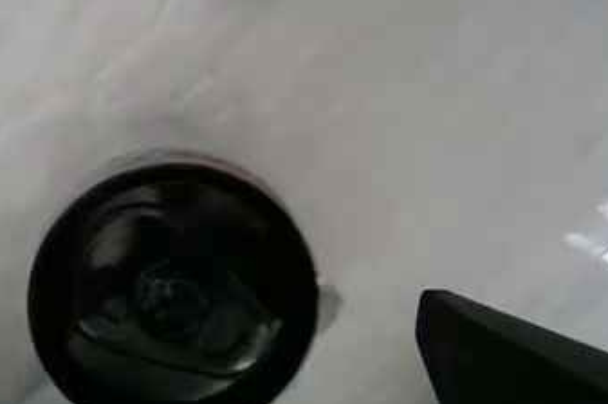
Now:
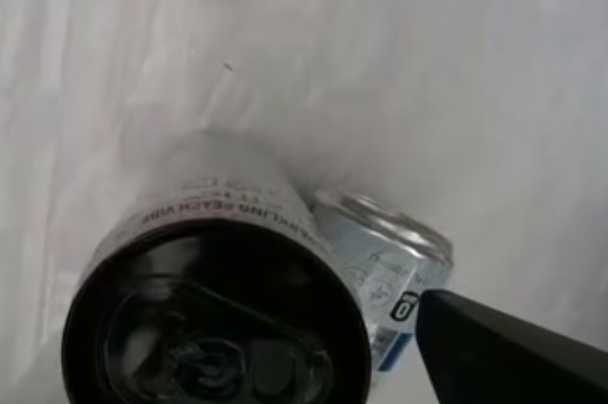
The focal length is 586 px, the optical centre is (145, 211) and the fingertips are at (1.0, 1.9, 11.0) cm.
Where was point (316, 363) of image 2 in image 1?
[260, 338]
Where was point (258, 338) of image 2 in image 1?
[224, 298]
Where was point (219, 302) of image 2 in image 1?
[206, 253]
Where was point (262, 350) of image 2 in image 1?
[222, 310]
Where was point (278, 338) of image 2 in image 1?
[240, 304]
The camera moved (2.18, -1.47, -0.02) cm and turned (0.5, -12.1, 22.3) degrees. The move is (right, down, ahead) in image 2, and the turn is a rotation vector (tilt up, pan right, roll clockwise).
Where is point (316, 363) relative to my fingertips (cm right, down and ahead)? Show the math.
In image 1: (260, 338)
Lens distortion: small
Without the rotation = (260, 338) rotated by (-0.5, 12.1, -22.3) degrees = (439, 271)
Parallax in x = 439 - 316 = 123 px
Pixels from centre = 439 - 145 = 294 px
Depth = (focal length * move right - pixels from centre * move ahead) / parallax = (586 * 2.18 - 294 * (-0.02)) / 123 = (1277.48 - (-5.88)) / 123 = 1283.36 / 123 = 10.4 cm
Right of the camera = (x - centre x) * depth / focal length = (316 - 145) * 10.4 / 586 = 3.0 cm
Down from the camera = (y - centre y) * depth / focal length = (363 - 211) * 10.4 / 586 = 2.7 cm
Offset = (right, down, depth) - fingertips = (3.0, 2.7, 10.4) - (1.0, 1.9, 11.0) = (2.0, 0.8, -0.6) cm
Between the fingers? maybe
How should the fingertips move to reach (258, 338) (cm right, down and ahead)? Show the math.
In image 1: (224, 298)
Lens distortion: small
Without the rotation = (224, 298) rotated by (-0.5, 12.1, -22.3) degrees = (383, 245)
Parallax in x = 383 - 258 = 125 px
Pixels from centre = 383 - 145 = 238 px
Depth = (focal length * move right - pixels from centre * move ahead) / parallax = (586 * 2.18 - 238 * (-0.02)) / 125 = (1277.48 - (-4.76)) / 125 = 1282.24 / 125 = 10.3 cm
Right of the camera = (x - centre x) * depth / focal length = (258 - 145) * 10.3 / 586 = 2.0 cm
Down from the camera = (y - centre y) * depth / focal length = (338 - 211) * 10.3 / 586 = 2.2 cm
Offset = (right, down, depth) - fingertips = (2.0, 2.2, 10.3) - (1.0, 1.9, 11.0) = (1.0, 0.3, -0.7) cm
Between the fingers? yes
